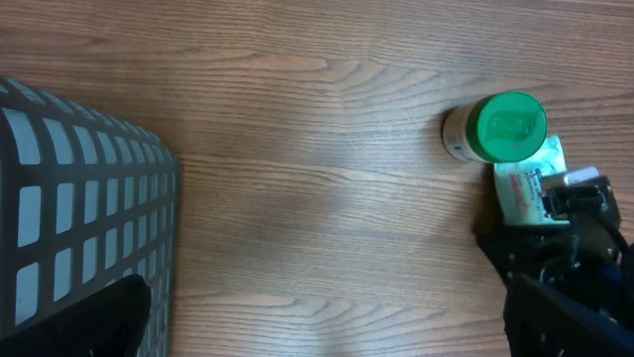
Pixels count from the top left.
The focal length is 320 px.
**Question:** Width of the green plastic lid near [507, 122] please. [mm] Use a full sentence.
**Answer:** The width of the green plastic lid near [507, 122] is 70 millimetres.

